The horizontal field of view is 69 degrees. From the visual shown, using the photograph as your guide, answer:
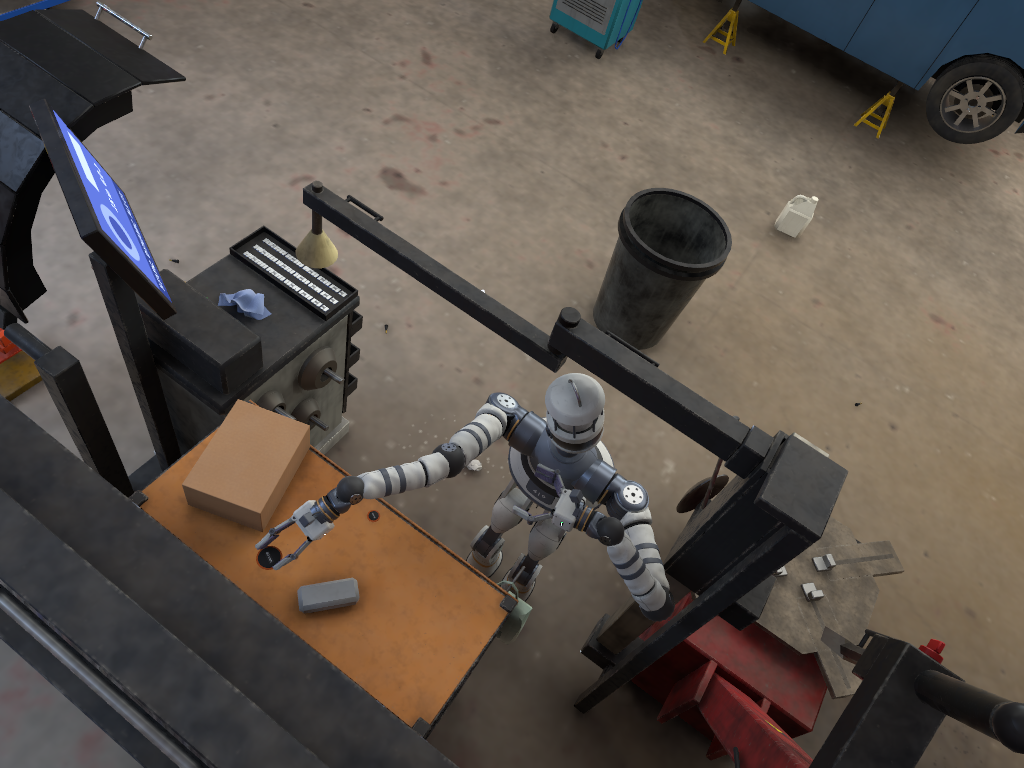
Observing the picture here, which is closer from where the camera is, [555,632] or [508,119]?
[555,632]

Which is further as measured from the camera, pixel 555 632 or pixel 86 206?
pixel 555 632

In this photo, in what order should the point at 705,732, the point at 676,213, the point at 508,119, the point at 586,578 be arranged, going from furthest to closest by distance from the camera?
the point at 508,119 > the point at 676,213 > the point at 586,578 > the point at 705,732

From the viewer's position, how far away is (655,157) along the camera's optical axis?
4.867m

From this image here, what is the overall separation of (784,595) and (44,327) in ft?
10.331

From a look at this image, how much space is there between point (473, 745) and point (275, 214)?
2.716 metres

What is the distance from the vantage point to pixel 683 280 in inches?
131.01

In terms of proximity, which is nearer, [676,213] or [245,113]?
[676,213]

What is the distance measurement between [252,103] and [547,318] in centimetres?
218.5

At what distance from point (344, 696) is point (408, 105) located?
152.97 inches

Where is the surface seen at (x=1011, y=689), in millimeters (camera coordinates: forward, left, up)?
(3178, -2145, -1312)

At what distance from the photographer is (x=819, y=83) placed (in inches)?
233.83

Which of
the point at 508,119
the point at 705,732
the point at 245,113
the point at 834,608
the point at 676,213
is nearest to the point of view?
the point at 834,608

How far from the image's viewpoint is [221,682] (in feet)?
4.658

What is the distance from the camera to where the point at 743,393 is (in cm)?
383.0

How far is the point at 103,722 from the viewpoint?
4.792ft

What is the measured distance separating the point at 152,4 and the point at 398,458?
3.550 metres

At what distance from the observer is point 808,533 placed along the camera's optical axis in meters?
1.470

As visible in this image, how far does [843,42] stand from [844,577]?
4328mm

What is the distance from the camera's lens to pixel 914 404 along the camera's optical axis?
13.306 feet

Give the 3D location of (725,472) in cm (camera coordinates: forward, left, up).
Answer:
(351.4, -101.4, -42.0)

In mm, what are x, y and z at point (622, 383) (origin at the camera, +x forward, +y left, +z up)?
(1721, -257, 1)

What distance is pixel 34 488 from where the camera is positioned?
1692mm
